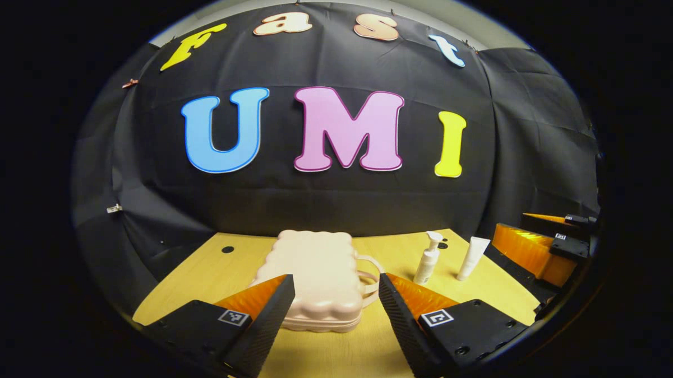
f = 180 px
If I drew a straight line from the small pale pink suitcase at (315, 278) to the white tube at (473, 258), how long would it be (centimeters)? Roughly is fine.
roughly 43 centimeters

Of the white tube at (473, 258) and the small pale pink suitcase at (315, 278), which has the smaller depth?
the small pale pink suitcase

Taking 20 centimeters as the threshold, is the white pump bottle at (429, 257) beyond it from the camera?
yes

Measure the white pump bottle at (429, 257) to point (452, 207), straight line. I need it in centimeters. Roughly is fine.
roughly 46 centimeters

